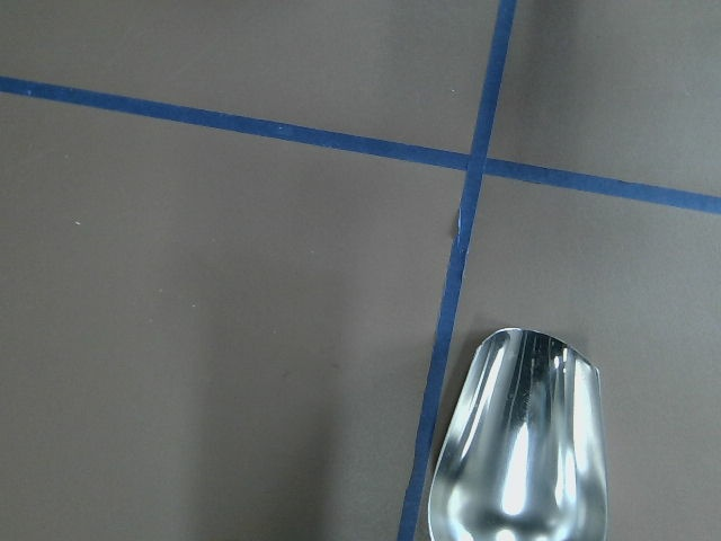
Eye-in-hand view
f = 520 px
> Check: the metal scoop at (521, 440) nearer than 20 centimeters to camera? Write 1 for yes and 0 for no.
0
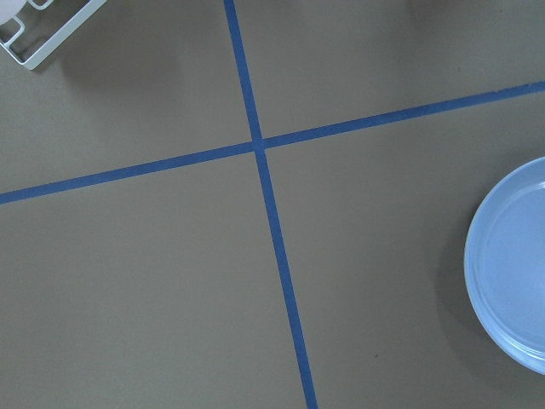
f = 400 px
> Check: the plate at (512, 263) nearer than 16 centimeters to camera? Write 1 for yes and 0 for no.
0
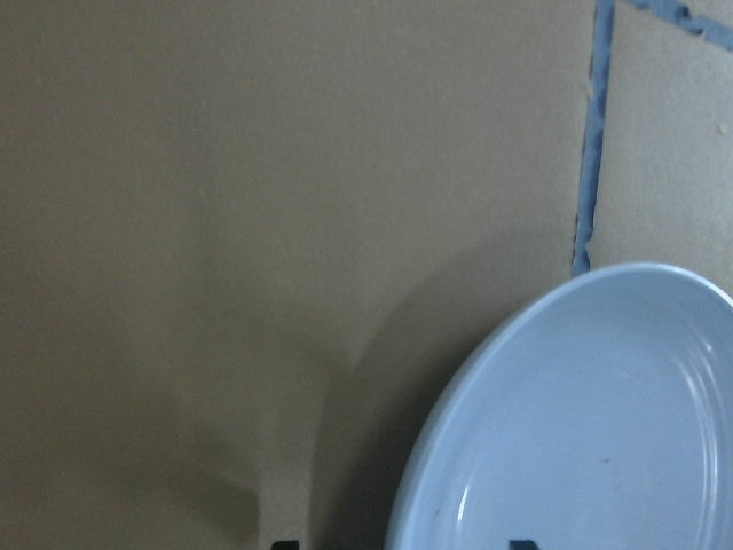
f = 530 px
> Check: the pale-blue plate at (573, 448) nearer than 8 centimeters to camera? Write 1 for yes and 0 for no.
0
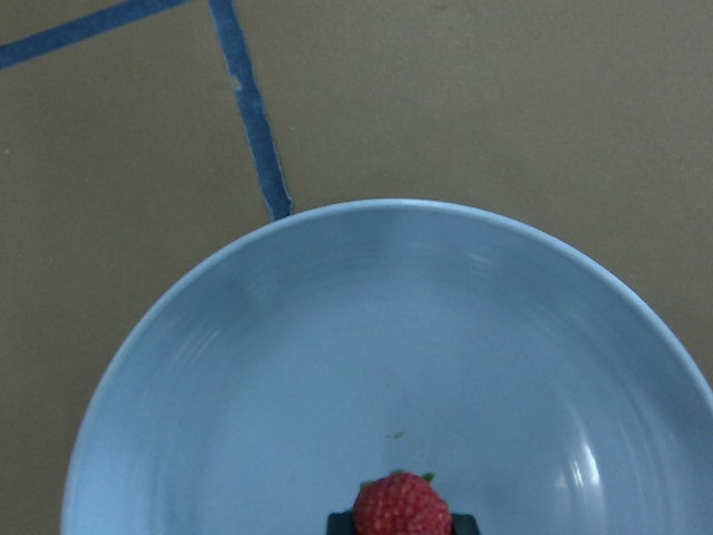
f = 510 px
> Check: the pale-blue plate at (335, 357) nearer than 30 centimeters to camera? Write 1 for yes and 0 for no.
1
